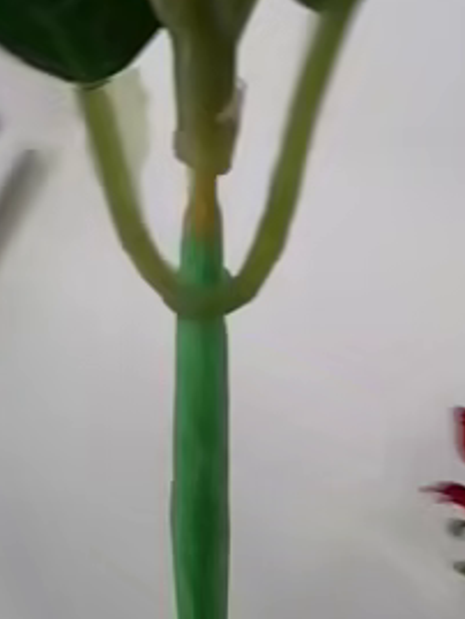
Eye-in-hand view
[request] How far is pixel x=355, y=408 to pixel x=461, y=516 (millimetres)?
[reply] About 77 mm, straight-line.
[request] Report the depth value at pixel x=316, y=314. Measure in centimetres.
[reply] That's 48.2 cm.
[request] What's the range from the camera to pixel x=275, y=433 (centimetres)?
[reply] About 46.8 cm.
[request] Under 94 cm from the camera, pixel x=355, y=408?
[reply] Yes.
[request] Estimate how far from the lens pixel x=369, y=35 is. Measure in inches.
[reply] It's roughly 21.3 in from the lens.
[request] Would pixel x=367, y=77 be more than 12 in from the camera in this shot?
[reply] Yes.
